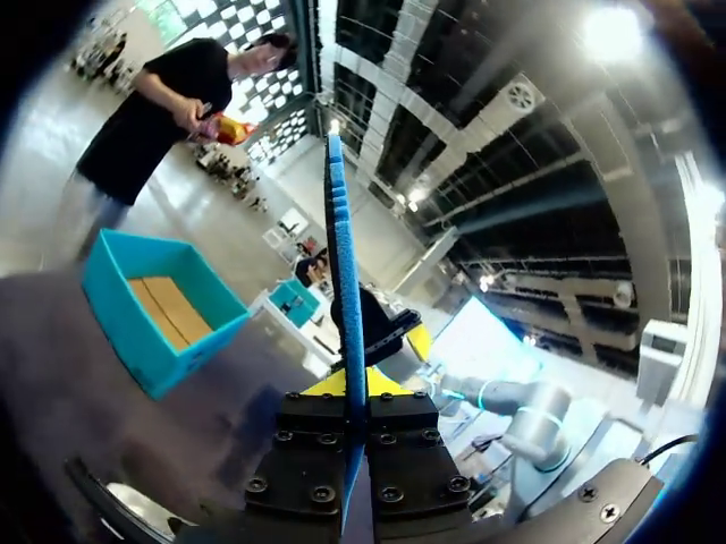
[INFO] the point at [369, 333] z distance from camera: 0.32 meters.
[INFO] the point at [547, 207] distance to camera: 3.46 meters.
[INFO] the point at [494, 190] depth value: 4.77 meters.
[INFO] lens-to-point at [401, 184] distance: 7.72 meters.
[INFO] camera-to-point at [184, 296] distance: 0.60 meters.
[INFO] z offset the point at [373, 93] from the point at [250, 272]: 0.93 meters.
